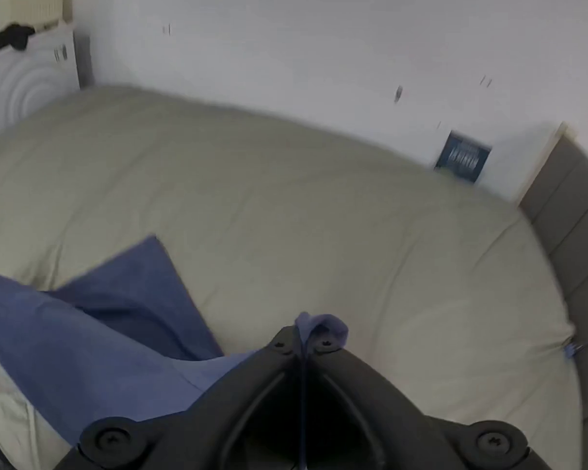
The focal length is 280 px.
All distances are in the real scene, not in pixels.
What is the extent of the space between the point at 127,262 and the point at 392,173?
0.712 meters

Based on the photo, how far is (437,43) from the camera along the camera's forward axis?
0.645m

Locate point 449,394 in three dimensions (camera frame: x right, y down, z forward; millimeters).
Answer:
(239, 257, 342)

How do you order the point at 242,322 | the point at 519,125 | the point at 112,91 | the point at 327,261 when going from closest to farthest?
the point at 242,322 → the point at 327,261 → the point at 519,125 → the point at 112,91

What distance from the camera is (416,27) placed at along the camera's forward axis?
63.9 centimetres

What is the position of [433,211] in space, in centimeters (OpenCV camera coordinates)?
(36.3, -5.6, 65.5)

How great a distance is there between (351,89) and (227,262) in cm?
74.4

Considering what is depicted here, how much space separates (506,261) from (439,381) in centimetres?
38.2

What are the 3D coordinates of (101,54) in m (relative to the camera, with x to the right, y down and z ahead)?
(-1.077, -0.949, 1.041)

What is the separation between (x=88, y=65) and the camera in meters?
1.105

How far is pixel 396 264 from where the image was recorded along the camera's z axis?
51.7cm

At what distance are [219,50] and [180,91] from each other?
11.56 inches

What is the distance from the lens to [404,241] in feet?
1.856

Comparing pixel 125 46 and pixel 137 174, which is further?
pixel 125 46

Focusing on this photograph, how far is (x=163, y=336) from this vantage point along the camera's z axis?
36.7cm

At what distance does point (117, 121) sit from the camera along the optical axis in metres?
0.777

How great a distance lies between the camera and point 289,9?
72.1 cm

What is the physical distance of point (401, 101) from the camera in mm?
822

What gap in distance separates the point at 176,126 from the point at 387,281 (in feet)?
2.504

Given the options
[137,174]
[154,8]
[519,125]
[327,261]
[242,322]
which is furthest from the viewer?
[154,8]

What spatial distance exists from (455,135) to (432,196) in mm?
326

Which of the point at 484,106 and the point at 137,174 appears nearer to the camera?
the point at 137,174

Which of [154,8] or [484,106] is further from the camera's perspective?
[154,8]
